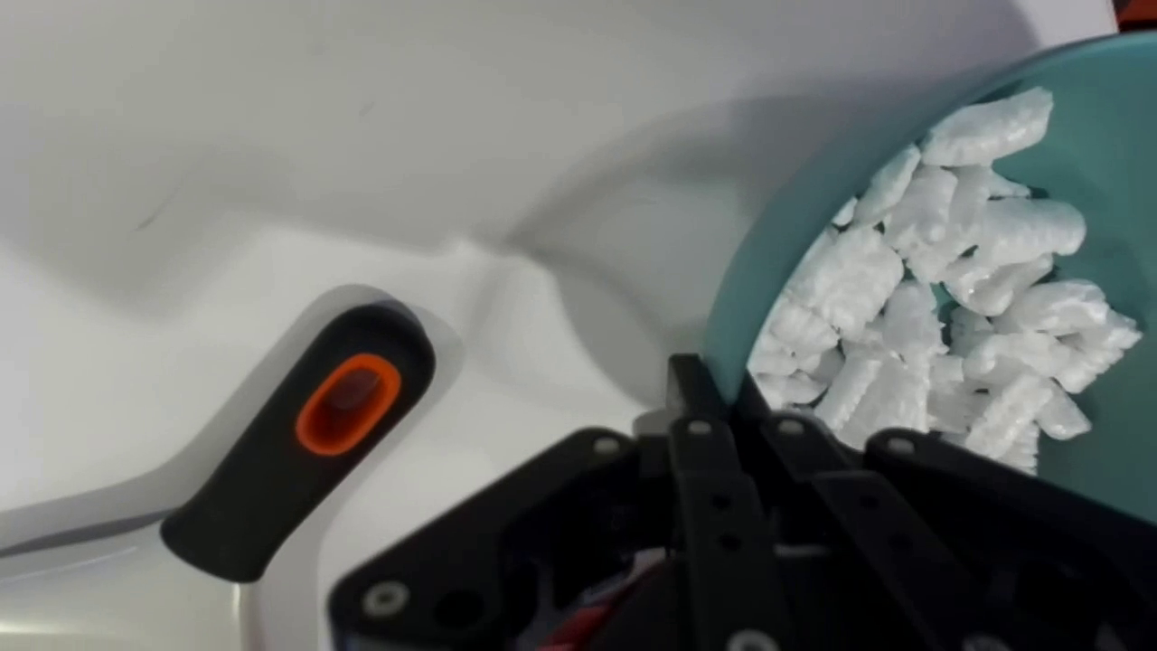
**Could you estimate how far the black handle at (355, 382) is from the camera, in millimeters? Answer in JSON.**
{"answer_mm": 209}

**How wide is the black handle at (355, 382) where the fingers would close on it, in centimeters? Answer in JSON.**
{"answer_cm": 3.3}

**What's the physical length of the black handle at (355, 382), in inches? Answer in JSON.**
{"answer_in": 4.1}

